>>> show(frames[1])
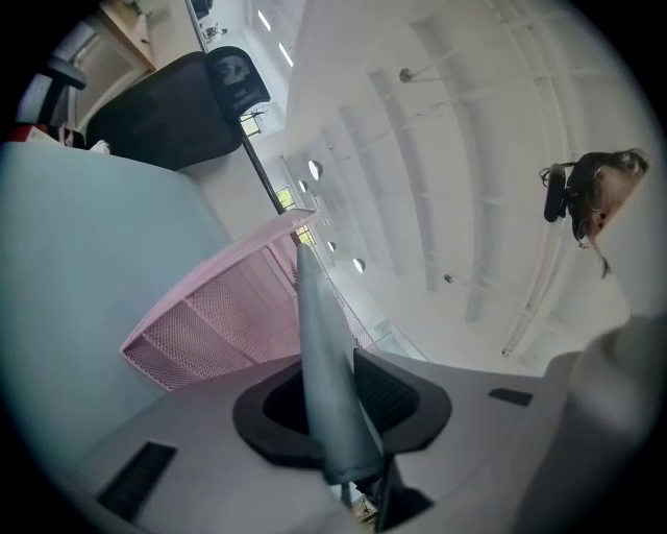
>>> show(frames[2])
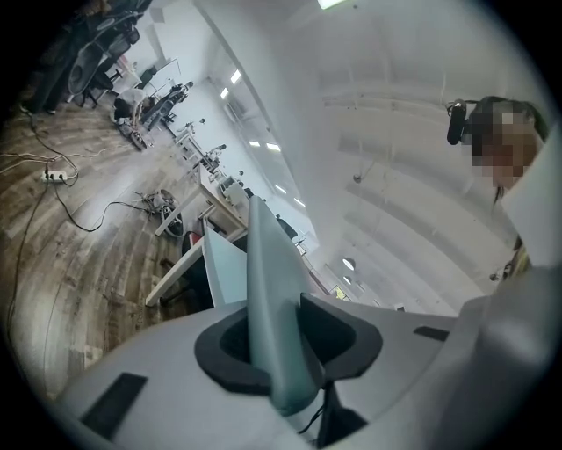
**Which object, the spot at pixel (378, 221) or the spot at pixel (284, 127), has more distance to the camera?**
spot at pixel (378, 221)

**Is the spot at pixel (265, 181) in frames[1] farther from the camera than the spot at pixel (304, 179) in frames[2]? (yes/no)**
no

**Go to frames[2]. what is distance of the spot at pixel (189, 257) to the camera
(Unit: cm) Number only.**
58

